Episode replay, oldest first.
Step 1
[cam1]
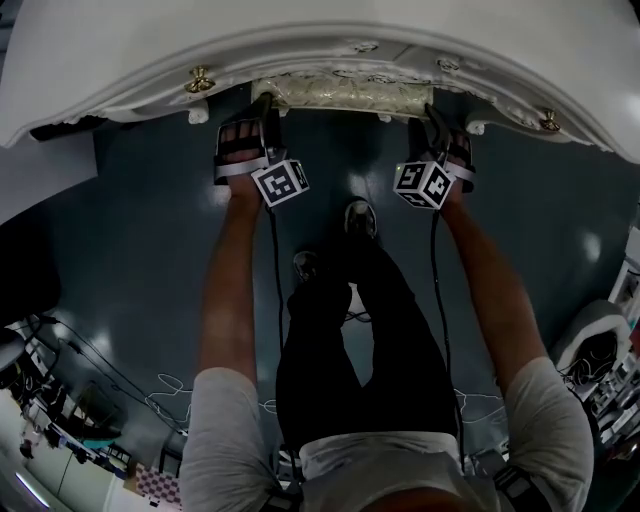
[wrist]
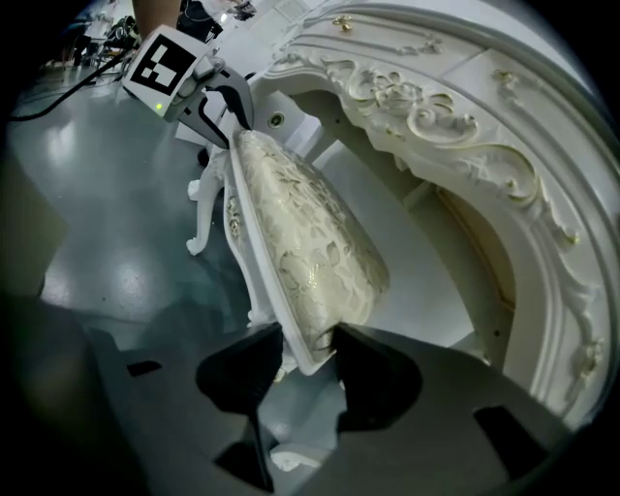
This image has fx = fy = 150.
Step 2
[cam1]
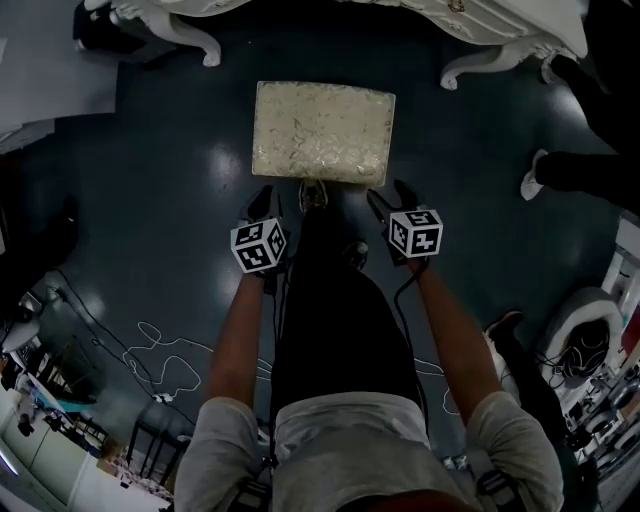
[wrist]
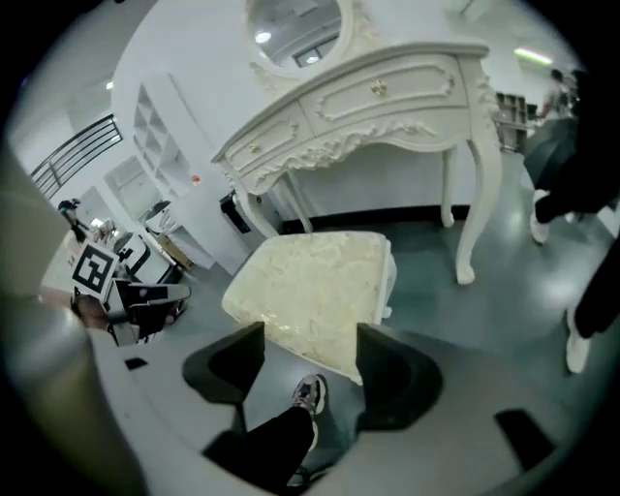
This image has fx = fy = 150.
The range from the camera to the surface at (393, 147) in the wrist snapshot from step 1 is 104 millimetres.
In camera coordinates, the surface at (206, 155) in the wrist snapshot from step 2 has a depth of 950 millimetres.
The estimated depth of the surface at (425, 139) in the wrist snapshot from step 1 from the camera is 75 millimetres.
